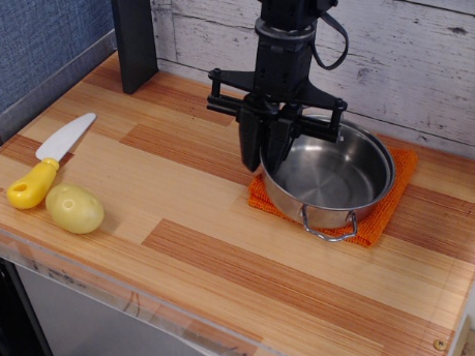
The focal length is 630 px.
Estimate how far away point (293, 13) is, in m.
0.397
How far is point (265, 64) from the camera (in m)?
0.425
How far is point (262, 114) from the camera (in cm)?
45.4
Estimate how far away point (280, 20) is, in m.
0.404
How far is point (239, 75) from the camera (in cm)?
45.5
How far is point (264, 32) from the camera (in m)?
0.405
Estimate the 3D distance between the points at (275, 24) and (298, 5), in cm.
2.1
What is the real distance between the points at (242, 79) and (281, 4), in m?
0.068
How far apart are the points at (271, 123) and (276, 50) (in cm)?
5.8
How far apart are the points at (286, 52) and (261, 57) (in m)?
0.018
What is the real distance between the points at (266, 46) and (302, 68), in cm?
3.5
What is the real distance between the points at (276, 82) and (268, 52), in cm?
2.1
